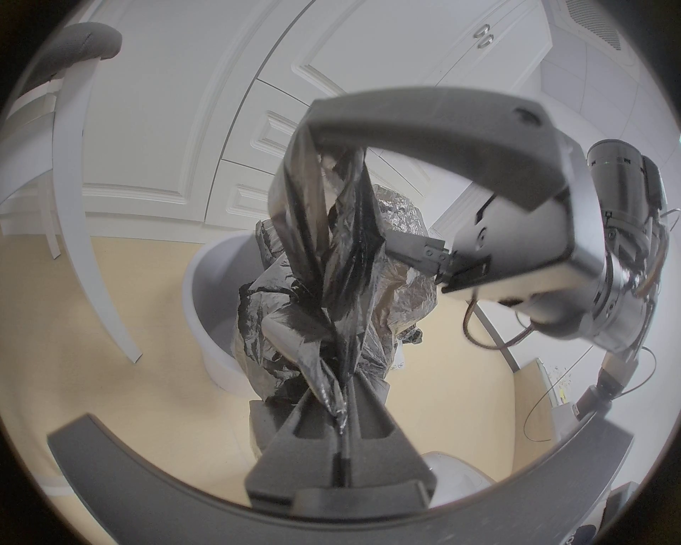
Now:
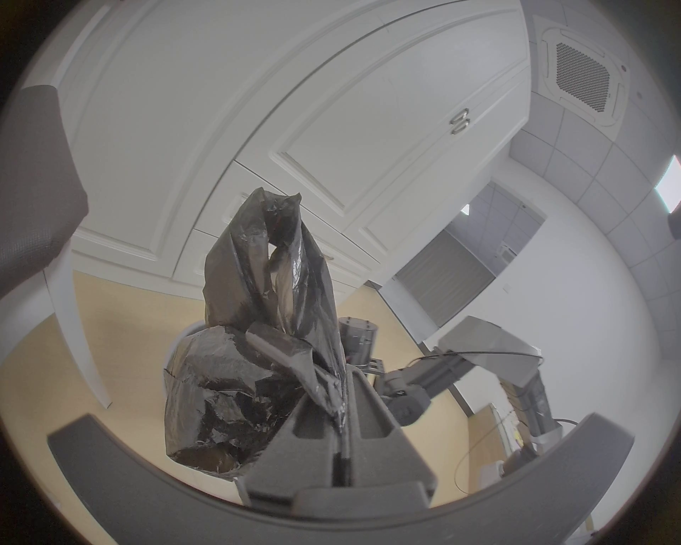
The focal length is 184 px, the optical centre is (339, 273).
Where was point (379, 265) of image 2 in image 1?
[421, 198]
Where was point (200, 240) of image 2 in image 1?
[229, 172]
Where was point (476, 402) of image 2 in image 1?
[524, 358]
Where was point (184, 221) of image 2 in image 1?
[210, 152]
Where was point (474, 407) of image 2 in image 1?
[520, 362]
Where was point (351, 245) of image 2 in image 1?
[390, 170]
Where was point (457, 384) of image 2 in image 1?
[503, 337]
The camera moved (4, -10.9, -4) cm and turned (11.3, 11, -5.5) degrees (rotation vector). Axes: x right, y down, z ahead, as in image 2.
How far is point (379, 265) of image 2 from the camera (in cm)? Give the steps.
Same point in image 1: (421, 198)
Lens distortion: too large to triangulate
Estimated depth ≈ 92.4 cm
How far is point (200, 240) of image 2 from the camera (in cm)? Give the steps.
Same point in image 1: (229, 172)
Lens distortion: too large to triangulate
Estimated depth ≈ 37.9 cm
